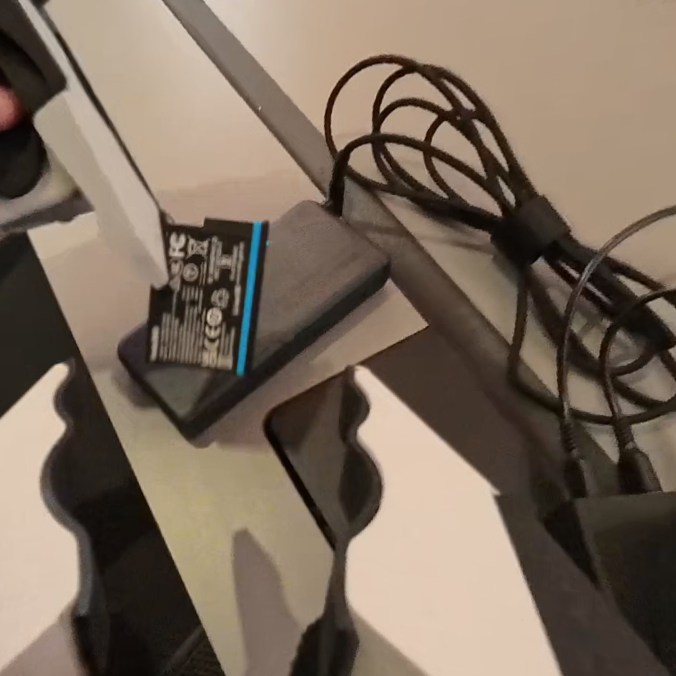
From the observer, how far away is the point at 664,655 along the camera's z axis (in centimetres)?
17.7

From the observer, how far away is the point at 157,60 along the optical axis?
391 mm

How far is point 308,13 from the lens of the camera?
40.9 centimetres

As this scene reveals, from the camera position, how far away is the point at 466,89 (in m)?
0.290

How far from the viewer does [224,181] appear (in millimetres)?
333

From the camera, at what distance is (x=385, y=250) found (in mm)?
309

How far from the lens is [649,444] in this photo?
25.6 cm

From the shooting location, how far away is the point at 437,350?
277mm

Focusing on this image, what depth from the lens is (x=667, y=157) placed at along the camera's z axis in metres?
0.340
